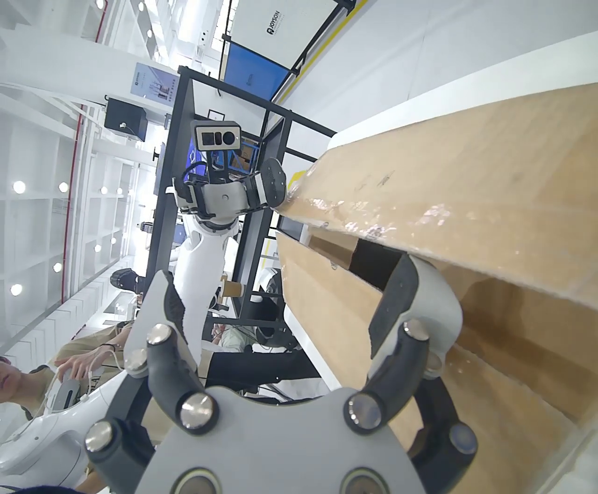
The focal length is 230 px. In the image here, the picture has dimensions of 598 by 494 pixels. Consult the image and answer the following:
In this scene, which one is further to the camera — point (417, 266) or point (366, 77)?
point (366, 77)

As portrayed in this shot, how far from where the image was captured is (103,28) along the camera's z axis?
9.989 feet

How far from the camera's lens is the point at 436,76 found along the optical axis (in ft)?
3.61

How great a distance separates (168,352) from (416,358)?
7.6 cm

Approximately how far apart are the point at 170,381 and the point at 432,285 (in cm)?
8.9

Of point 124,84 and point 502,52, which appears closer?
point 502,52

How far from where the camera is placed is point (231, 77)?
9.783 feet

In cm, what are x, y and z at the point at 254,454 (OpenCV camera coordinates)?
(-0.9, 4.7, 4.8)

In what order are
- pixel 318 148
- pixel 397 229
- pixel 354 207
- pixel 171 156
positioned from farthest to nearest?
pixel 318 148 → pixel 171 156 → pixel 354 207 → pixel 397 229

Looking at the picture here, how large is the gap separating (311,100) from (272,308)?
2197mm

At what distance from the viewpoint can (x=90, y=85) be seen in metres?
2.54

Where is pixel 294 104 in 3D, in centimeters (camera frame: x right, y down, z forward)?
(-2.2, -175.8, 282.3)

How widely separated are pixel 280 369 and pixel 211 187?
96.1 cm

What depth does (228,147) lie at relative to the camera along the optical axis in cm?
32.0

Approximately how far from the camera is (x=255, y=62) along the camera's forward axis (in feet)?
8.84

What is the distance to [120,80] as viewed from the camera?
8.590 ft

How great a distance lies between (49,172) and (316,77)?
14.092 feet

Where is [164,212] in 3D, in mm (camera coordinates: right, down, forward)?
(-411, -94, 699)

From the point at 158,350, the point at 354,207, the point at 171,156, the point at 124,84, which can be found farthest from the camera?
the point at 124,84

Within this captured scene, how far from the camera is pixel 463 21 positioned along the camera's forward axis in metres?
0.98

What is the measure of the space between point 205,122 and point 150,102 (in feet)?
11.39

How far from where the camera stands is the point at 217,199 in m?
0.30

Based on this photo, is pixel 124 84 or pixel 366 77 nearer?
pixel 366 77
